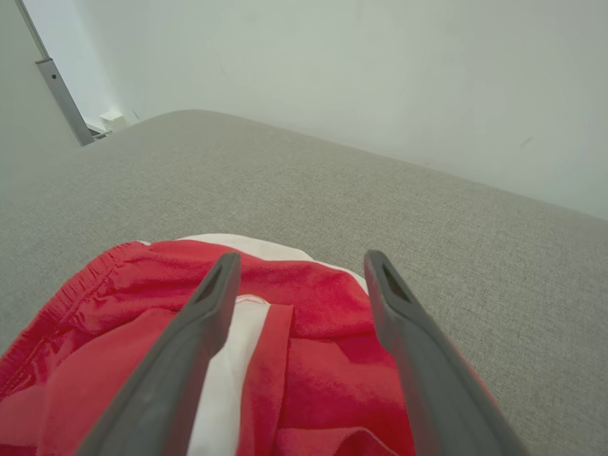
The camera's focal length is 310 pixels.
Judge whether pixel (136,263) lies more than 110 millimeters away from the camera.
A: No
B: Yes
B
Find the distance between pixel (308,337) and the camera.
A: 224 millimeters
B: 159 millimeters
B
60 millimeters: is pixel (512,366) farther than that from the camera?
A: Yes
B: No
A
In this image, is pixel (561,234) over 200 millimeters away from the camera?
A: No
B: Yes
B
Which of the two, pixel (519,332) or pixel (530,180), is further from the camera?
A: pixel (530,180)
B: pixel (519,332)
A
Tell me the distance between the camera and pixel (540,132).
A: 595 millimeters
B: 406 millimeters
B
How far is pixel (512,366) located from pixel (561,234)?
A: 303 millimeters
B: 141 millimeters
B
